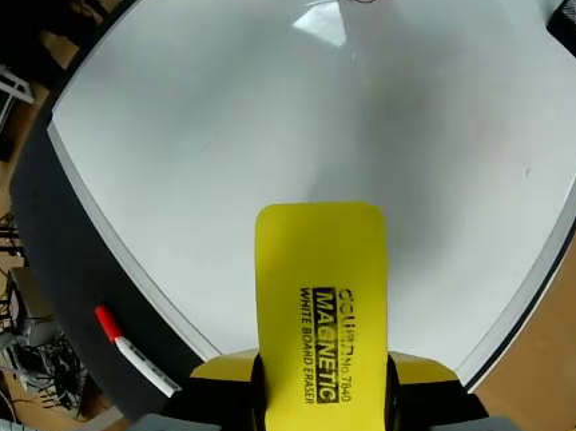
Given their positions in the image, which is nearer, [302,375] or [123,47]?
[302,375]

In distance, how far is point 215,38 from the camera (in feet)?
0.772

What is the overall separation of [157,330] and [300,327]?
0.618 ft

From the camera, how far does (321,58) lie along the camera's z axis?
0.207 meters

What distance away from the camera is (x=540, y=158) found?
0.157 metres

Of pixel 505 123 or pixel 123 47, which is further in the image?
pixel 123 47

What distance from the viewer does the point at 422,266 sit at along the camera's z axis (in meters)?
0.172

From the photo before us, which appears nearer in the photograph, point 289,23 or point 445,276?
point 445,276

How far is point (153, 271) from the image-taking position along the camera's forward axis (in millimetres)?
218

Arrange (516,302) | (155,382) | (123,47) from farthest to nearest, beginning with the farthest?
(123,47) > (155,382) > (516,302)

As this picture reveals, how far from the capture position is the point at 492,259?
16.1 centimetres

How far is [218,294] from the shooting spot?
0.202 meters

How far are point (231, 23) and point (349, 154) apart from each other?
0.189 m

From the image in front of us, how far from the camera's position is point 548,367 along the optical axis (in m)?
0.145

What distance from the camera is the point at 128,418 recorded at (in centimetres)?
22.3

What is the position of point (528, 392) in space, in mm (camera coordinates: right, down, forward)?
(218, 165, 148)

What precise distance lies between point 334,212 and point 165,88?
235 mm

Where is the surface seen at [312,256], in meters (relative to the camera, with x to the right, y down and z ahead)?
(0.008, 0.014, 0.095)

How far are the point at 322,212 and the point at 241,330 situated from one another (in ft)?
0.450

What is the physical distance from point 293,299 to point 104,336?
0.267m

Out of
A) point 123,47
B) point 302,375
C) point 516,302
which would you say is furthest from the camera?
point 123,47

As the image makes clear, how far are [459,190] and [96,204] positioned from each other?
328 mm

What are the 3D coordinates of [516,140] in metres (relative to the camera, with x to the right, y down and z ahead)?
(0.178, -0.064, 0.164)
